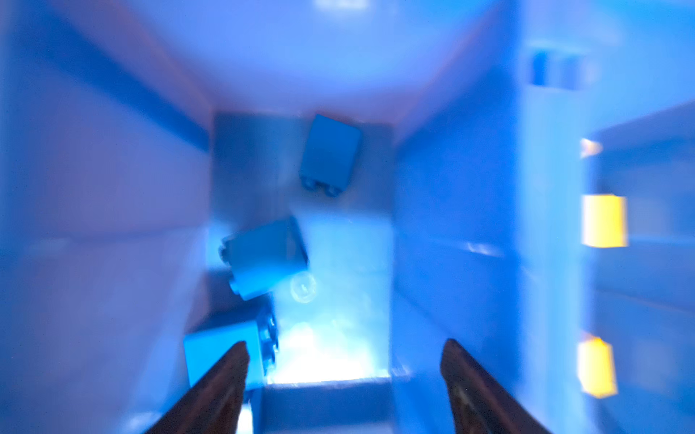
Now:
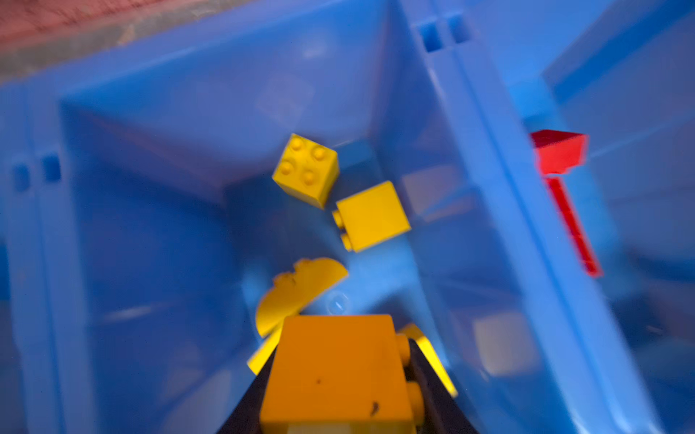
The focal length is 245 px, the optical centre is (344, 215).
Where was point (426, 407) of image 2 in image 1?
on the gripper
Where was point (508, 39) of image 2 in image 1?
out of view
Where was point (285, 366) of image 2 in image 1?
moved
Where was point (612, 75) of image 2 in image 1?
out of view
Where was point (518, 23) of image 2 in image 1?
out of view
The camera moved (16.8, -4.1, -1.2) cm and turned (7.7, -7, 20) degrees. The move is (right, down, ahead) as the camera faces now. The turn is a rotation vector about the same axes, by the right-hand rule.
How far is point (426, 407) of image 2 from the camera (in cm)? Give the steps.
In image 1: it moves with the camera, so can't triangulate
Depth ≈ 6.7 cm
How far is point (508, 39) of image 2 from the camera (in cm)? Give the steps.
In image 1: out of view, so can't triangulate
Depth ≈ 14.0 cm
